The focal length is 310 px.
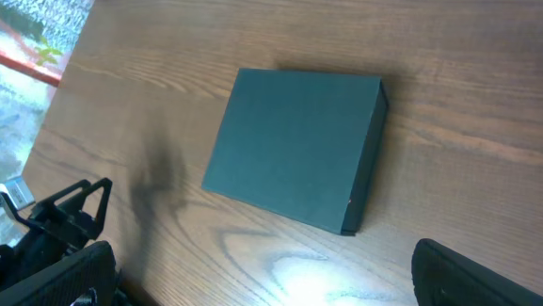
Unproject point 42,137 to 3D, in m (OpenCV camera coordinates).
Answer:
(-0.639, -0.042, 0.819)

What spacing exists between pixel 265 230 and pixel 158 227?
0.725 feet

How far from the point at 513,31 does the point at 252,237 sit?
0.43 meters

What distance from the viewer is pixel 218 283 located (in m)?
0.47

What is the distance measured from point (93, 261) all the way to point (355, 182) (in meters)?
0.29

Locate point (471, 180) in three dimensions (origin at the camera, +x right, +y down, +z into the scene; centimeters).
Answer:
(23.0, 3.1, 35.8)

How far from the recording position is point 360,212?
38.9 centimetres

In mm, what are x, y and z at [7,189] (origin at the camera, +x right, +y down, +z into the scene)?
(-346, 48, 382)

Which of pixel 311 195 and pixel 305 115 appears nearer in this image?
pixel 311 195

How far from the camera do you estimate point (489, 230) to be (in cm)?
34.0

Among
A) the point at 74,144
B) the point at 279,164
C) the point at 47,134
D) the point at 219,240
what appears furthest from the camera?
the point at 47,134

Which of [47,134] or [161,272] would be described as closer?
[161,272]

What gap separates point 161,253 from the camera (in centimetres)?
53.5

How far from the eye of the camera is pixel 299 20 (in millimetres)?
521

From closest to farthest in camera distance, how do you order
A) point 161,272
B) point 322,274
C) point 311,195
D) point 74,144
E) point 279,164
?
point 311,195 < point 279,164 < point 322,274 < point 161,272 < point 74,144

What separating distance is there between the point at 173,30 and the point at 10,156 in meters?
0.61

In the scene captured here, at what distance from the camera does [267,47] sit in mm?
537

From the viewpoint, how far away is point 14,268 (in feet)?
1.24

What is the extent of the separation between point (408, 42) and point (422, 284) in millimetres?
415

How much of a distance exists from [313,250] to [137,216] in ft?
1.17

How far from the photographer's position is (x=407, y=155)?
394mm

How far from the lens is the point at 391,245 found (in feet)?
1.24

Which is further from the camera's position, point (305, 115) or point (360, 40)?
point (360, 40)
